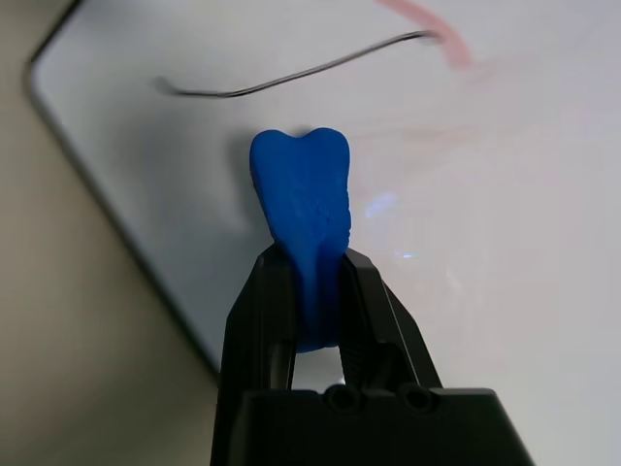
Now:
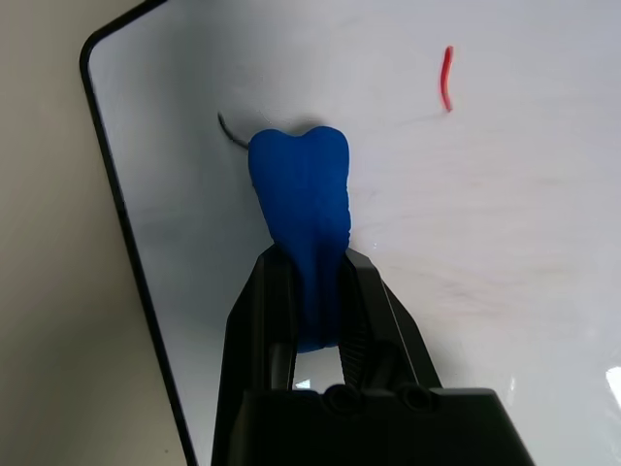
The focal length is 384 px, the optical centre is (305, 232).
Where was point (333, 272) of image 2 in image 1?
moved
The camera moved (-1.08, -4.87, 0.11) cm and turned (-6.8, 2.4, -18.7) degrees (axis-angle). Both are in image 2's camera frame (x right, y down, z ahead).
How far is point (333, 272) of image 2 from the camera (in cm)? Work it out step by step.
Same point in image 1: it moved, so can't triangulate
Estimated depth ~ 11.5 cm
